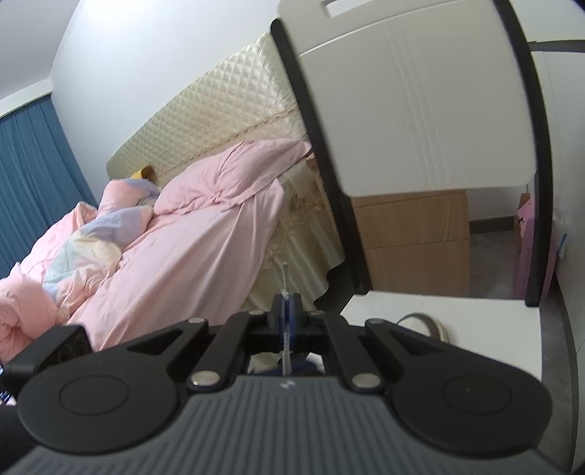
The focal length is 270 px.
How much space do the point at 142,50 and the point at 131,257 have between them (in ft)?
4.396

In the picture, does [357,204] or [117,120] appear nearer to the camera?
[357,204]

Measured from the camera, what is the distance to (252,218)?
28.36 inches

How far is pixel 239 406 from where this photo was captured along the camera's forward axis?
4.7 centimetres

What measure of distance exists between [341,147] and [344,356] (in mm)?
363

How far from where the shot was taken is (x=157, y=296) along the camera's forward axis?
48.3 centimetres

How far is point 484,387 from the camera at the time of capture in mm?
43

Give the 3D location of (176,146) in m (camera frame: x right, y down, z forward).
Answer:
(-0.585, -0.482, 1.347)

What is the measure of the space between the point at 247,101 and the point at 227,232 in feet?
2.186

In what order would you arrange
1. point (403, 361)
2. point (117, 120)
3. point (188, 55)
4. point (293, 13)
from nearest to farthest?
point (403, 361) < point (293, 13) < point (188, 55) < point (117, 120)

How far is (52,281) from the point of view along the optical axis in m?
0.627

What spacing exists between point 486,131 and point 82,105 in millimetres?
2747

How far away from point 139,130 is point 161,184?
0.402 meters

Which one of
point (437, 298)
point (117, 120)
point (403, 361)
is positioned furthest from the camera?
point (117, 120)

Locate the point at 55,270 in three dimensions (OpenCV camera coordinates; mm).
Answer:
(-806, 121, 703)

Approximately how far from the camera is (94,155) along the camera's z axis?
2.013m

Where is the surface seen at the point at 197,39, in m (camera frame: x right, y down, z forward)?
(-0.432, -0.977, 1.054)

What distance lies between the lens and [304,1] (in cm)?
28.7

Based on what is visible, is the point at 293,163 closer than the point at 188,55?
Yes

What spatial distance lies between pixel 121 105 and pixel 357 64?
186.9 centimetres

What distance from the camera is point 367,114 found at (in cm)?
33.4

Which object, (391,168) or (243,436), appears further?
(391,168)

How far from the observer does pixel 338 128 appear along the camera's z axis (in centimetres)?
37.2
